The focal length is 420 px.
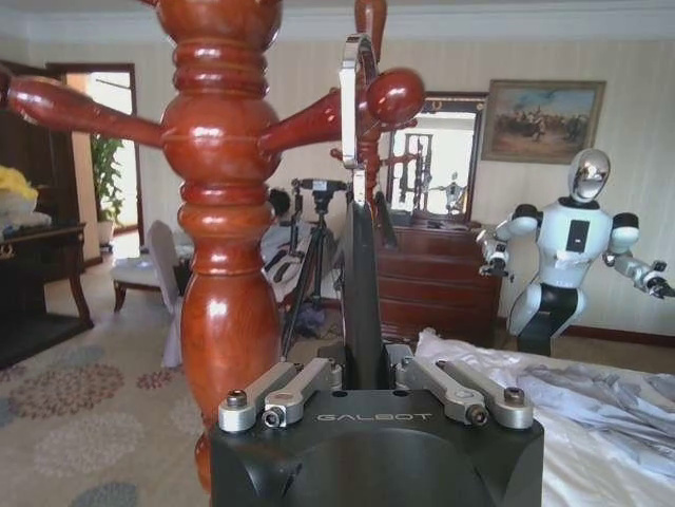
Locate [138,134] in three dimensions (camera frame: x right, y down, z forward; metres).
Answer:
(-0.144, -0.089, 0.296)

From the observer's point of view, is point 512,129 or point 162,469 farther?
point 512,129

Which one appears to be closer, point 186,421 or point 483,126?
point 186,421

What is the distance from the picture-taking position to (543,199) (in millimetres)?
3295

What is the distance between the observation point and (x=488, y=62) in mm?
3157

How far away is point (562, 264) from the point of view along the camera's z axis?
1854mm

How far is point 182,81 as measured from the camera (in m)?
0.289

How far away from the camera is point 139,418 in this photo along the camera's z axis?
6.947ft

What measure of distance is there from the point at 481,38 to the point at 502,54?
0.200 m

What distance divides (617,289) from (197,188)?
383.0 centimetres

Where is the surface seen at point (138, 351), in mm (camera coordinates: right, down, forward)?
(-1371, 627, 2821)

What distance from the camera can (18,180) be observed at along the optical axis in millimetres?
2552

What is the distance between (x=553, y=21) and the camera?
300.9cm

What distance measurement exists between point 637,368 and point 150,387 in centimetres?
327.7

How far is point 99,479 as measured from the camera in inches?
67.75

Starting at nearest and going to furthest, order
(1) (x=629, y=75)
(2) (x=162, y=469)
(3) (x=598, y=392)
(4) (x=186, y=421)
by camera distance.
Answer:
1. (3) (x=598, y=392)
2. (2) (x=162, y=469)
3. (4) (x=186, y=421)
4. (1) (x=629, y=75)

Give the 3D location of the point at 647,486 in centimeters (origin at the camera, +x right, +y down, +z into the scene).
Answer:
(74.3, 54.9, 100.0)

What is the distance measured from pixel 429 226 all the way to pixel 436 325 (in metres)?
0.768

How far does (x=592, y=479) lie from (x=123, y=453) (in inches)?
72.68

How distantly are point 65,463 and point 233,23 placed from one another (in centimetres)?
215.7

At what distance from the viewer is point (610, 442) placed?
1140mm

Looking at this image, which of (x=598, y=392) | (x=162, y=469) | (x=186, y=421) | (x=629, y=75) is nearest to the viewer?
(x=598, y=392)

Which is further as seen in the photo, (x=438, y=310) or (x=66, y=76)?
(x=66, y=76)
